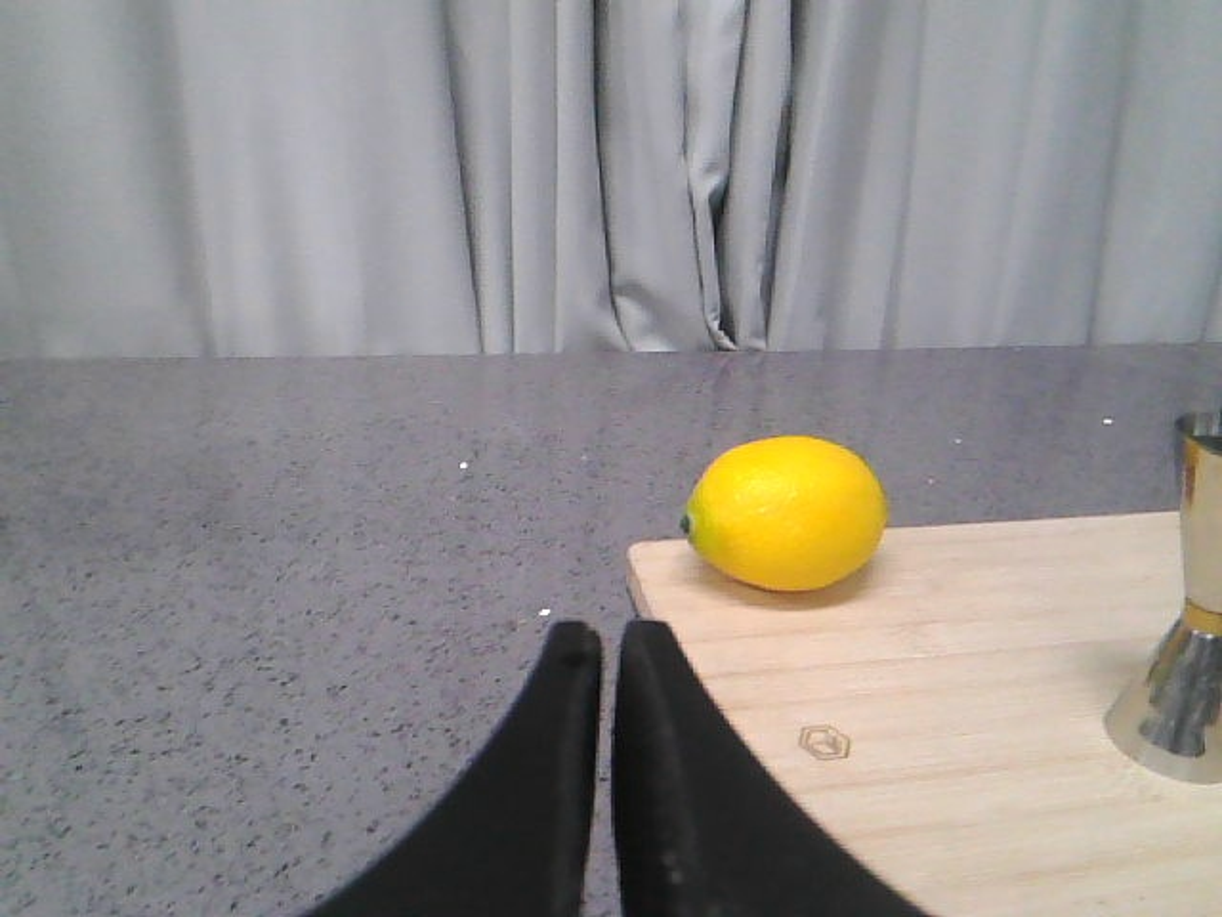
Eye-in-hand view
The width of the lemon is 7.8 cm.
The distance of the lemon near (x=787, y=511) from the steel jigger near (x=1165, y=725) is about 14.3 cm.
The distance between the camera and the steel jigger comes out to 31.3 cm.
